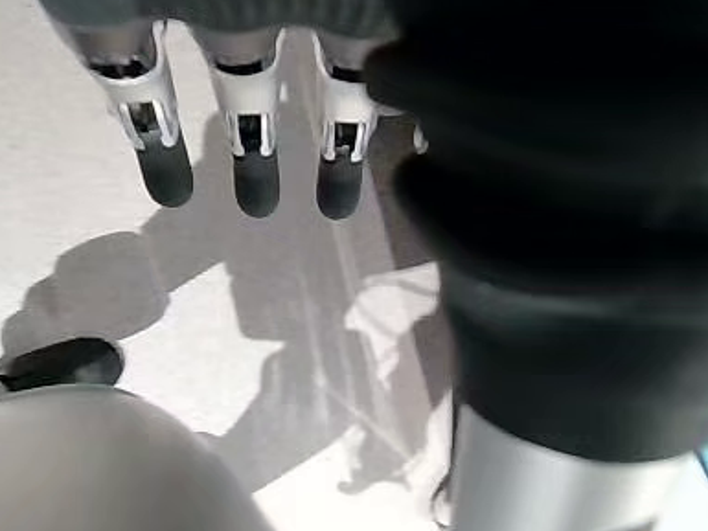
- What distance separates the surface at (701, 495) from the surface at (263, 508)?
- 433 mm
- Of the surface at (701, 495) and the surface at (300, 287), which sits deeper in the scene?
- the surface at (300, 287)
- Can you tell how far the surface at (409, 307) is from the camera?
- 754 mm
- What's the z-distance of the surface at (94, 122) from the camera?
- 597 mm
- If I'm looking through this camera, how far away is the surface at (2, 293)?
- 535 mm
